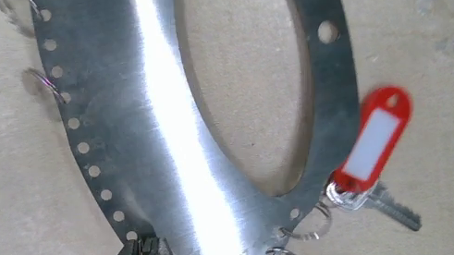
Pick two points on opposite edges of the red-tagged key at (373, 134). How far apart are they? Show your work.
True span ≈ 4.9 cm
Edges: (346, 190), (397, 87)
Span in the image = √((397 - 346)² + (190 - 87)²) = 115 px
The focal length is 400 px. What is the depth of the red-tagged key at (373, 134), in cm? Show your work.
Depth = focal length × true span / span in the image = 400 × 4.9 / 115 = 17.0 cm
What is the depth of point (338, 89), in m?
0.17
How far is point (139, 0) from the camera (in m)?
0.15
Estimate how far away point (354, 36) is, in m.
0.16
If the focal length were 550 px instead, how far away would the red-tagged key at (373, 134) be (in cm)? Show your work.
Depth = focal length × true span / span in the image = 550 × 4.9 / 115 = 23.4 cm
